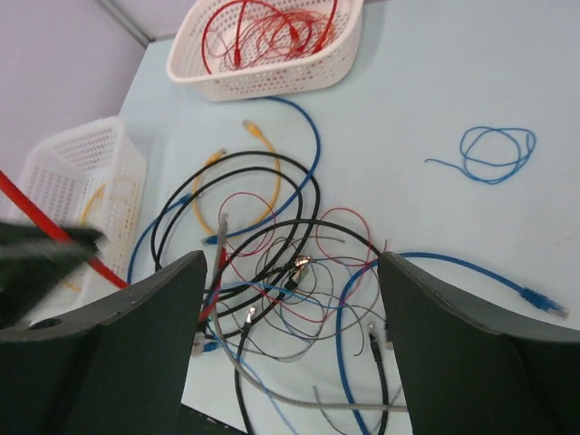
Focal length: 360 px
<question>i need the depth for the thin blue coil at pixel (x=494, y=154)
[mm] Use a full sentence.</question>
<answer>The thin blue coil at pixel (x=494, y=154) is at a depth of 441mm.</answer>
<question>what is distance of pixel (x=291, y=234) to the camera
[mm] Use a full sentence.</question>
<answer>The range from the camera to pixel (x=291, y=234) is 503mm.</answer>
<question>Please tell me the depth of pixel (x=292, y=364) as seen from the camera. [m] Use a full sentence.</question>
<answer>The estimated depth of pixel (x=292, y=364) from the camera is 0.453m.</answer>
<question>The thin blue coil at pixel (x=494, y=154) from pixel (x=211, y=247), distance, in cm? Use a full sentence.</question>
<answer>A straight line from the thin blue coil at pixel (x=494, y=154) to pixel (x=211, y=247) would be 42.3cm long.</answer>
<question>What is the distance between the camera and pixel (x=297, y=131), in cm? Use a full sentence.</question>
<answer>Pixel (x=297, y=131) sits 57.9cm from the camera.</answer>
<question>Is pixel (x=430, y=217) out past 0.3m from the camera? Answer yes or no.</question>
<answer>yes</answer>
